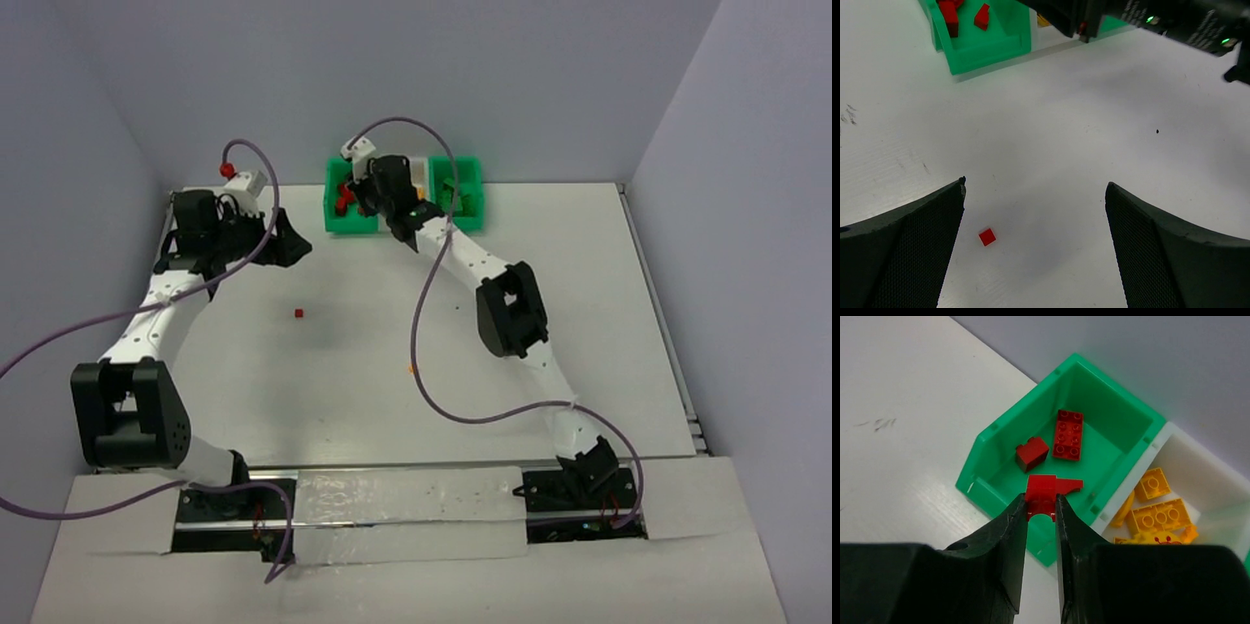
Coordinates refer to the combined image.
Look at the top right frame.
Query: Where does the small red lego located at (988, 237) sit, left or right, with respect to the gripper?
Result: left
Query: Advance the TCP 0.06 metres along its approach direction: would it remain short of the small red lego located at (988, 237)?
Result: no
